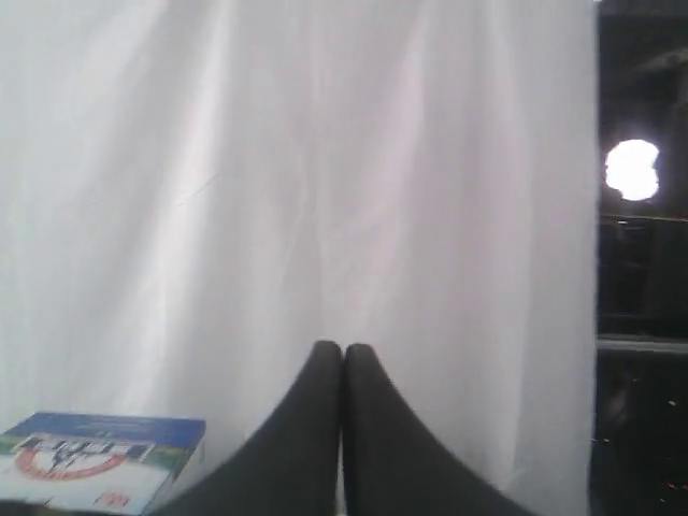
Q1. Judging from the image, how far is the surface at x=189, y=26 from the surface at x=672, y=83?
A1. About 1074 mm apart.

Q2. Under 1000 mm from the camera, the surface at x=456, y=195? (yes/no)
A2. yes

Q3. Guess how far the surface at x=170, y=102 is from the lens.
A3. Estimated at 788 mm.

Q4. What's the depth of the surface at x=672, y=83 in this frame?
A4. 1223 mm from the camera.

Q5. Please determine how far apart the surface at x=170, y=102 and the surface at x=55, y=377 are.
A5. 450 mm

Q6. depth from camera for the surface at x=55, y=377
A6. Approximately 810 mm.

